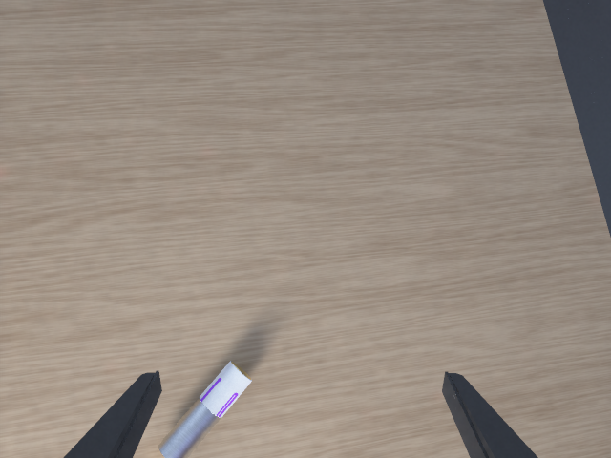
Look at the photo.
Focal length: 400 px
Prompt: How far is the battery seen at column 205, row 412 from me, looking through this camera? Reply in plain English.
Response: 26.8 cm.

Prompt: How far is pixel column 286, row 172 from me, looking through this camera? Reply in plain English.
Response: 33.4 cm.

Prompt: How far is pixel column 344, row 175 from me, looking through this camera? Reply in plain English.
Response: 34.1 cm.

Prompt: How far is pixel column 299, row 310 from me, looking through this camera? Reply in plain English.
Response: 31.1 cm.

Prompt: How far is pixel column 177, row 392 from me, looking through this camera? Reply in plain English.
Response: 28.7 cm.

